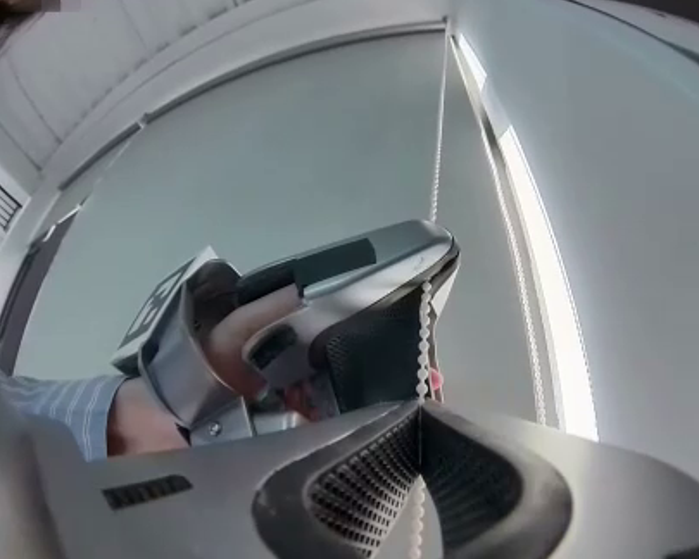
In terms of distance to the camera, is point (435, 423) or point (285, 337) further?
point (285, 337)

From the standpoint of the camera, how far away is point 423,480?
0.093m

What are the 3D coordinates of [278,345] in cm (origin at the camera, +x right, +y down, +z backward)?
(-3.3, 3.0, -12.2)

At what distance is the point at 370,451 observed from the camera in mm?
75

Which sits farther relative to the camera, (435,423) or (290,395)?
(290,395)

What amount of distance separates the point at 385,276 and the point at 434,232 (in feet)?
0.113

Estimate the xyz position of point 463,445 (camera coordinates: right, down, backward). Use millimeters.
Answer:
(33, 55, -70)

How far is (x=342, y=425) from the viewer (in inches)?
3.35

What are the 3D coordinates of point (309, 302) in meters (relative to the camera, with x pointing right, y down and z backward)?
(-0.017, 0.010, -0.116)

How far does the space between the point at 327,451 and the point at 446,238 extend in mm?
101

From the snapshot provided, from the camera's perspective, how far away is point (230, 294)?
0.472 feet

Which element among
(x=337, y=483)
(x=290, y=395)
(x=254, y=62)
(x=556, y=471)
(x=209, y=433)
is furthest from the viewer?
(x=254, y=62)

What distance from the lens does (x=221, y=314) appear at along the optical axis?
0.475 ft

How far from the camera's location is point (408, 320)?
0.425ft

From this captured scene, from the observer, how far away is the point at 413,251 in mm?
117

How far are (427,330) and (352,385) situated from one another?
1.83 inches

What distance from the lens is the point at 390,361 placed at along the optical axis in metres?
0.127

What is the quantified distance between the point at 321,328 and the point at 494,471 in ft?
0.288

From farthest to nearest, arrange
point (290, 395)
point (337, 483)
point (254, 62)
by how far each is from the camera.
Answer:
1. point (254, 62)
2. point (290, 395)
3. point (337, 483)

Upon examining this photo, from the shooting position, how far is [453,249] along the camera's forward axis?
120 mm

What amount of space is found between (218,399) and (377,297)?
78mm

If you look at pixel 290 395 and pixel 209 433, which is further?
pixel 290 395

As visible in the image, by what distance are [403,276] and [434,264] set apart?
1.7 centimetres
